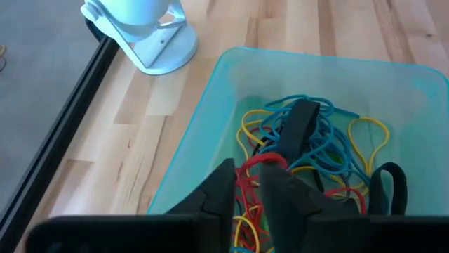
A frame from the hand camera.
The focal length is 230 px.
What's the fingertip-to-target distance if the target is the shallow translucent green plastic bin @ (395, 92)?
Approximately 0.178 metres.

